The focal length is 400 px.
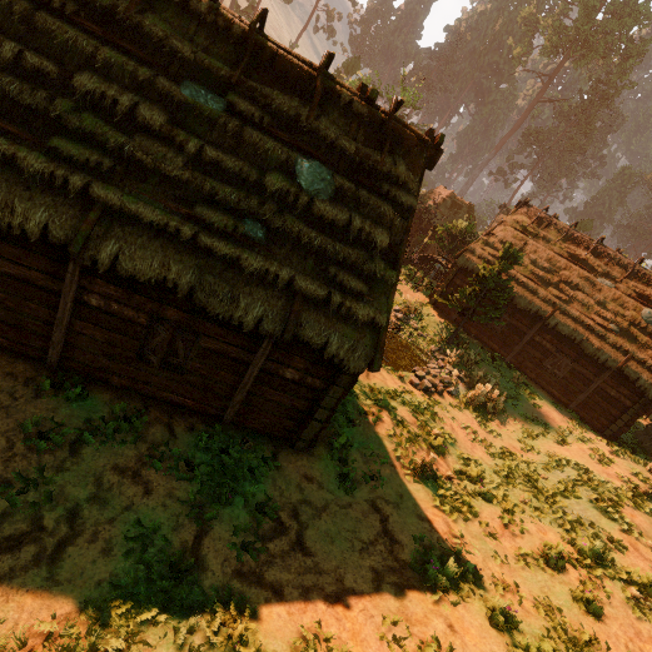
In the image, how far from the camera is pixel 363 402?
13792 millimetres

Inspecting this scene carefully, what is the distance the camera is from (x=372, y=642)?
6210mm

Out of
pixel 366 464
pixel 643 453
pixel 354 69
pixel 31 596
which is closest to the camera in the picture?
pixel 31 596

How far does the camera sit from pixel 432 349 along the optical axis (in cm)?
2226

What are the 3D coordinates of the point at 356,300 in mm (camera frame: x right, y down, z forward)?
(642, -525, 8748)

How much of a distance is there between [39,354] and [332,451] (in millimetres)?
7351

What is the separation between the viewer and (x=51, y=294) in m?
7.82

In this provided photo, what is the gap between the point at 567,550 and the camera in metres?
10.5

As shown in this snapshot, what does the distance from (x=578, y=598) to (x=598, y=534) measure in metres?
3.39

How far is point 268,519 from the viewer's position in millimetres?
8052

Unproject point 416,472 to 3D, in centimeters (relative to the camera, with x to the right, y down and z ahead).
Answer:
(256, 419, 1134)

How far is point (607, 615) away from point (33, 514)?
11.5 m

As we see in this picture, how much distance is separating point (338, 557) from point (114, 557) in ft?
13.5

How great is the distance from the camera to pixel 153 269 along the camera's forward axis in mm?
7418

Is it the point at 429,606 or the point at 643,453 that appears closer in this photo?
the point at 429,606

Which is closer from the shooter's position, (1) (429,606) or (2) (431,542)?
(1) (429,606)

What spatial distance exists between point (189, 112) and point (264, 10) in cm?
309

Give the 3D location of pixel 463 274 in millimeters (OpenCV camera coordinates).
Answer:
(8479, -3115, 25188)

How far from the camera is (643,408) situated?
65.6 feet

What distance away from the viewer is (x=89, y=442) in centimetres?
742

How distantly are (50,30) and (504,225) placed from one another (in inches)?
969

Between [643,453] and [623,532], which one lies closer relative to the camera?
[623,532]

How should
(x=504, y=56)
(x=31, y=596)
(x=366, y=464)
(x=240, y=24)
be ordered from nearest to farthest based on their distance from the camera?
(x=31, y=596) < (x=240, y=24) < (x=366, y=464) < (x=504, y=56)
